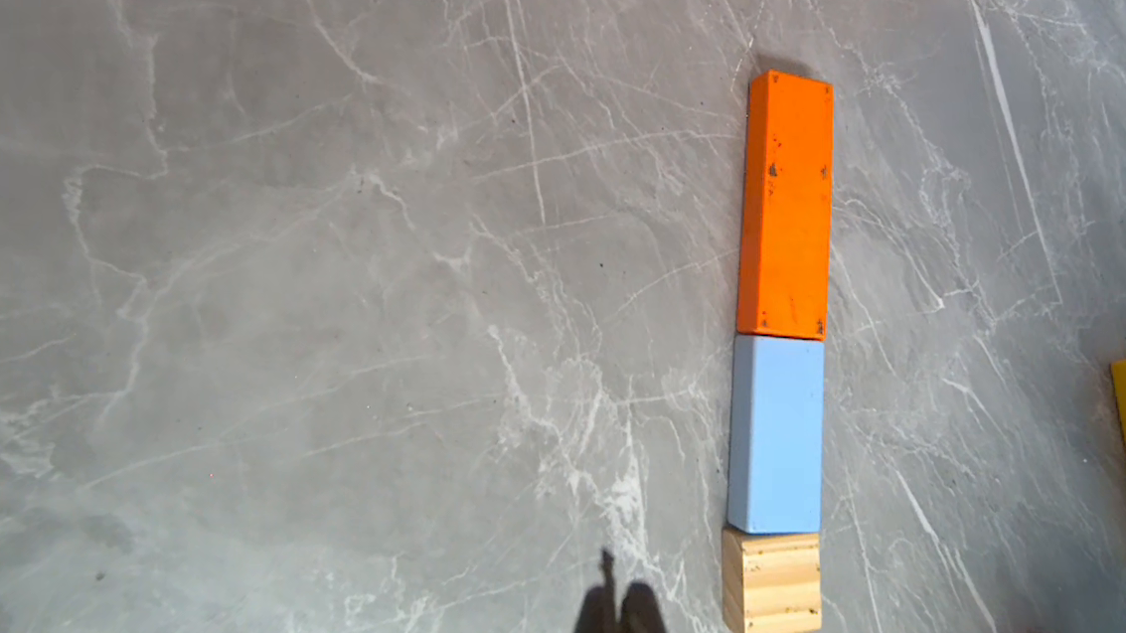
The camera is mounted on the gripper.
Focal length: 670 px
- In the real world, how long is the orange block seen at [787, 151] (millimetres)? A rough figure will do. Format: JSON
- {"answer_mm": 88}
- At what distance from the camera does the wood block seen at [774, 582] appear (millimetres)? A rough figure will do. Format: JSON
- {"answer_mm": 219}
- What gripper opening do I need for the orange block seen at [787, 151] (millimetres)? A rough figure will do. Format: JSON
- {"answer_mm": 32}
